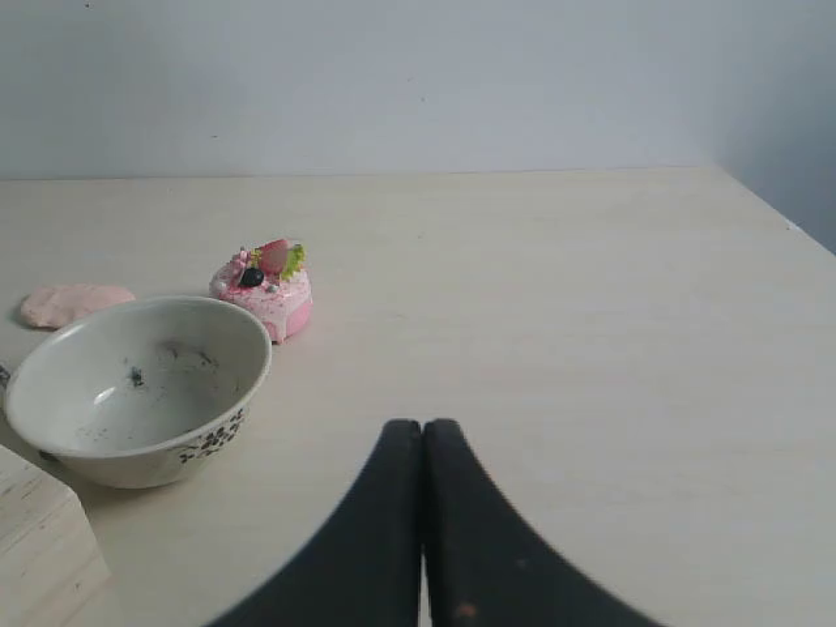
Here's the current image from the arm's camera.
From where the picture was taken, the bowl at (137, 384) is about 37.4 cm away.
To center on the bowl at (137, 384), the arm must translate left.
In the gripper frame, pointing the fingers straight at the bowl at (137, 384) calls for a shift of 15.9 cm left and 10.9 cm down.
